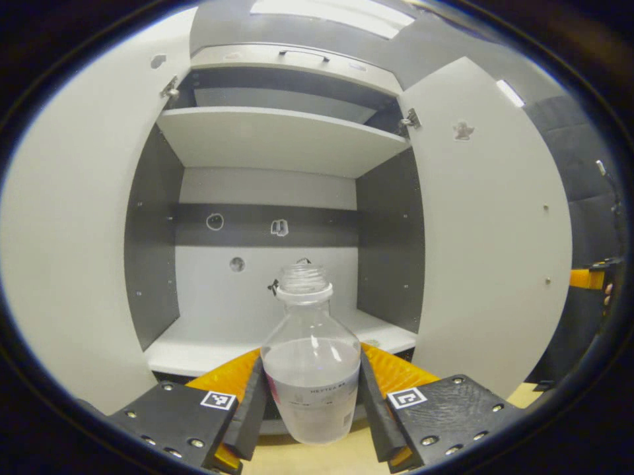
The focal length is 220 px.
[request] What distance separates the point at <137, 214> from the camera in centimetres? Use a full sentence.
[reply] From where the picture was taken, the point at <137, 214> is about 25 cm away.
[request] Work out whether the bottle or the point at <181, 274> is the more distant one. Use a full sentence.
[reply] Between the bottle and the point at <181, 274>, the greater distance from the camera belongs to the point at <181, 274>.
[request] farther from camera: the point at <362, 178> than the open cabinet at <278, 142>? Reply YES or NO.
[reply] YES
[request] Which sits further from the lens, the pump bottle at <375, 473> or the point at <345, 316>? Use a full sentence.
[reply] I don't see the pump bottle anywhere in the frame.
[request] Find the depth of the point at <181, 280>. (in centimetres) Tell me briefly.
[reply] The scene depth at the point at <181, 280> is 44 cm.
